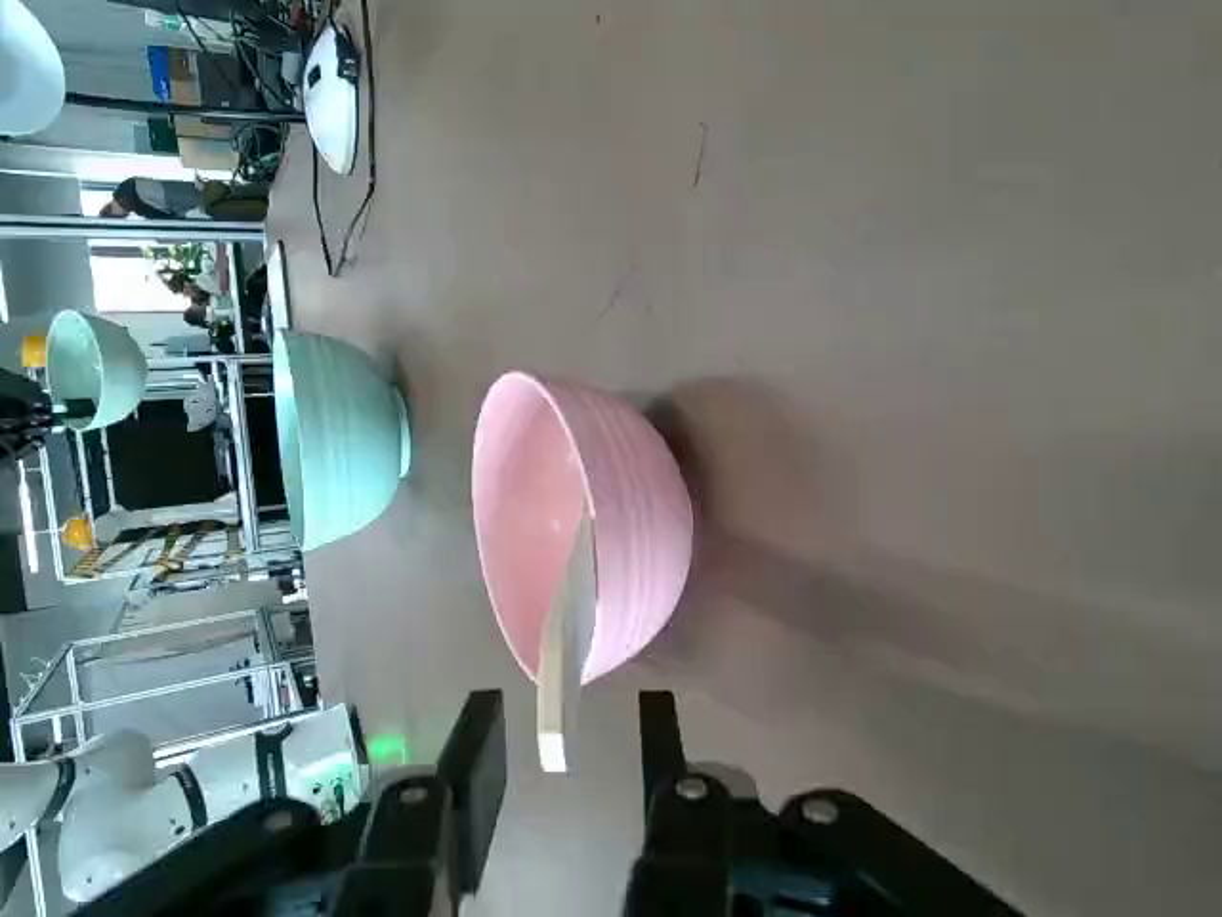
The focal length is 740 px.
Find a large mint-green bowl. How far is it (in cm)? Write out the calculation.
Pixel: (340, 419)
Opposite edges: (333, 339), (354, 532)
Span in the image = sqrt((354 - 333)^2 + (532 - 339)^2) = 194 px
Real span ≈ 16.6 cm
Depth = focal length * real span / span in the image = 740 * 16.6 / 194 = 63.3 cm
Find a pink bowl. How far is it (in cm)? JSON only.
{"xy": [608, 463], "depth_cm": 23.5}
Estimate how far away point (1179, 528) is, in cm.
13.7
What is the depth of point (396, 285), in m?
0.66
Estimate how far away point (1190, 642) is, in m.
0.14
